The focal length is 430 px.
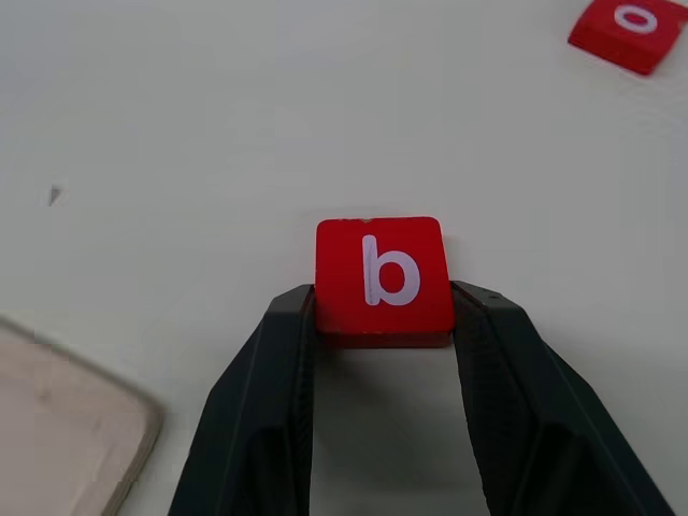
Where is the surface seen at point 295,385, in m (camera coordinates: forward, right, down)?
(0.064, -0.006, 0.019)

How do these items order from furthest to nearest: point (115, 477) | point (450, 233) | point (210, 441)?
point (450, 233), point (115, 477), point (210, 441)

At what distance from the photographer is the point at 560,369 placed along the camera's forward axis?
65 millimetres

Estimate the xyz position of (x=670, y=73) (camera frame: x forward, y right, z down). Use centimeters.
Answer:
(14.1, 11.1, -6.2)

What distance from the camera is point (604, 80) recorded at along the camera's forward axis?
139 mm

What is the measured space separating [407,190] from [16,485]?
0.110 m

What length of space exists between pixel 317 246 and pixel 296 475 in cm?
4.8

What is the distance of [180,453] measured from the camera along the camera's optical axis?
3.44 inches

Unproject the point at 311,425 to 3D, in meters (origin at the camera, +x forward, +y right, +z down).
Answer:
(0.075, -0.005, 0.029)

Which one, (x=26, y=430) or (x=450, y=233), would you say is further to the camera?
(x=450, y=233)

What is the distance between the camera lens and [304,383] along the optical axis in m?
0.069

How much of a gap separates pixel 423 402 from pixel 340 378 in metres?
0.019

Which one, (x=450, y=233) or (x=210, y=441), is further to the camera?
(x=450, y=233)

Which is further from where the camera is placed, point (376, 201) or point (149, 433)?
point (376, 201)

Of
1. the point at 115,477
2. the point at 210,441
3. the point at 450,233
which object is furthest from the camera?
the point at 450,233

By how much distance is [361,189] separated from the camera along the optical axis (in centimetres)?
11.8

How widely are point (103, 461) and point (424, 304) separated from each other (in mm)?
72

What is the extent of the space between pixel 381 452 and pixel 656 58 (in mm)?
147

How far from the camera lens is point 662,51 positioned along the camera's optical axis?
0.134 meters

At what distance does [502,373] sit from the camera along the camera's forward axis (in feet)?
0.219

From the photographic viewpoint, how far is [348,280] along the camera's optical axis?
9.3 cm

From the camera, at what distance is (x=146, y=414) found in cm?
9.1

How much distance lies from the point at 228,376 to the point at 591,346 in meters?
0.084
